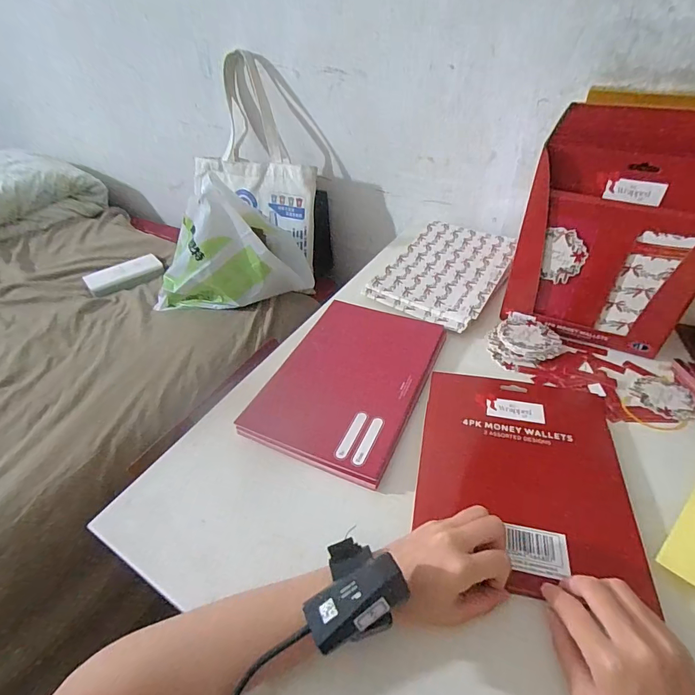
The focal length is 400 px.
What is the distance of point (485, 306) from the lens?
603 mm

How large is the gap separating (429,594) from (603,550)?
168mm

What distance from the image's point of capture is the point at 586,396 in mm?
482

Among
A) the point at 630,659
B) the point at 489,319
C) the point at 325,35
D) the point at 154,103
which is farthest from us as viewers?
the point at 154,103

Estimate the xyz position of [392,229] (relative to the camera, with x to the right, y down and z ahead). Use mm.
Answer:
(100, -265, 908)

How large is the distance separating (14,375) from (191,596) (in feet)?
2.11

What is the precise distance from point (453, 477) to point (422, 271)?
1.223ft

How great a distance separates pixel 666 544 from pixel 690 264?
0.30m

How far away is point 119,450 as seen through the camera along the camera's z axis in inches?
24.17

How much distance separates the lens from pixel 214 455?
44.2 cm

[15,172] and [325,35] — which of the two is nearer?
[325,35]

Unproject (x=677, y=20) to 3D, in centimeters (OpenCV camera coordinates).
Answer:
(43.0, -42.6, 52.6)

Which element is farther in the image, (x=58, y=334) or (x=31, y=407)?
(x=58, y=334)

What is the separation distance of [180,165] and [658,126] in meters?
1.08

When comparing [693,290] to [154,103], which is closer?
[693,290]

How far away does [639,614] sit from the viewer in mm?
269

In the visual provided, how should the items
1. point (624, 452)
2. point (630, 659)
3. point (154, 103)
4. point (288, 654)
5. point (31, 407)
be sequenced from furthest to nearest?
point (154, 103)
point (31, 407)
point (624, 452)
point (288, 654)
point (630, 659)

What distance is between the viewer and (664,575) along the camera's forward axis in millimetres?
340

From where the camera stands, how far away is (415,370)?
51.4cm

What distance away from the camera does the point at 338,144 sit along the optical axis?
871mm

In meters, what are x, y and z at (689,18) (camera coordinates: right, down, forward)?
(0.440, -0.424, 0.520)

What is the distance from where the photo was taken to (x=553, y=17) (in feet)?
1.90

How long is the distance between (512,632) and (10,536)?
59.0cm
